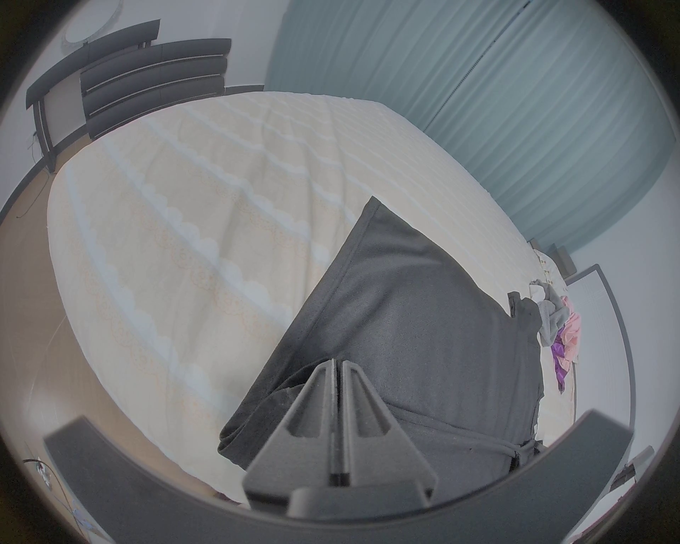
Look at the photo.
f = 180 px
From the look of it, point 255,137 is 0.236m from the camera.
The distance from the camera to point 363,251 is 0.201m.
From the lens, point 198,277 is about 0.122m away.
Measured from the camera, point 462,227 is 0.377m away.
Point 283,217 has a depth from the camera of 0.182m.
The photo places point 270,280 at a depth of 0.149m.
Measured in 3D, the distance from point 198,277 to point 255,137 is 0.247m.
